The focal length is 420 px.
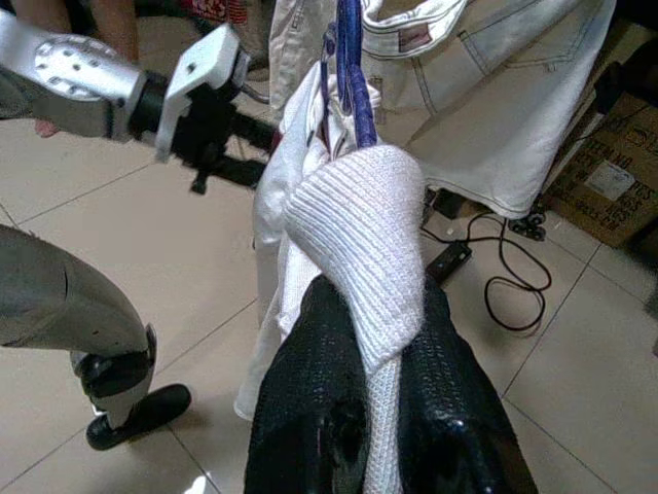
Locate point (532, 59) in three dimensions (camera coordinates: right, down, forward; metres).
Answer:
(0.257, -0.232, 0.518)

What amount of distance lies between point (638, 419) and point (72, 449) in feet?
3.993

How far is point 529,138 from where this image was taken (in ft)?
1.857

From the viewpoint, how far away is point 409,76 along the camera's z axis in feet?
1.734

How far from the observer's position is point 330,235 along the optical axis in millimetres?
70

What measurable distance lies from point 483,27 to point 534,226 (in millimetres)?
854

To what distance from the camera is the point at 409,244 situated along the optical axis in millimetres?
68

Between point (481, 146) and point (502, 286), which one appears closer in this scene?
point (481, 146)

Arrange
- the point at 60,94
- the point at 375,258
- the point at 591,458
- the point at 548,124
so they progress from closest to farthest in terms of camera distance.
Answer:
1. the point at 375,258
2. the point at 60,94
3. the point at 548,124
4. the point at 591,458

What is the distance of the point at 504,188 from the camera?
60.6cm

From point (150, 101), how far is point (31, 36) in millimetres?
80

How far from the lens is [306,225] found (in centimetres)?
7.3

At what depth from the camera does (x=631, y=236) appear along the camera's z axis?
3.869 feet

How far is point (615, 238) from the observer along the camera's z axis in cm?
120.3

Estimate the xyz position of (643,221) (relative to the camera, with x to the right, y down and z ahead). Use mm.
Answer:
(868, -58, 1131)

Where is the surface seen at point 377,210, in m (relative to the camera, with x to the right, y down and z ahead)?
(0.008, -0.005, 0.068)

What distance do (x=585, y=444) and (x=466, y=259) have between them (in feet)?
1.620

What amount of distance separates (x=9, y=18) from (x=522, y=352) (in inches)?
42.73

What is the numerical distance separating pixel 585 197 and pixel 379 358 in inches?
54.13

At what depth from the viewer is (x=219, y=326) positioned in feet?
3.223

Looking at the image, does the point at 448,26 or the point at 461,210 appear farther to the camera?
the point at 461,210

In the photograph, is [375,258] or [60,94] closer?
[375,258]

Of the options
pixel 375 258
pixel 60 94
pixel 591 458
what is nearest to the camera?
pixel 375 258
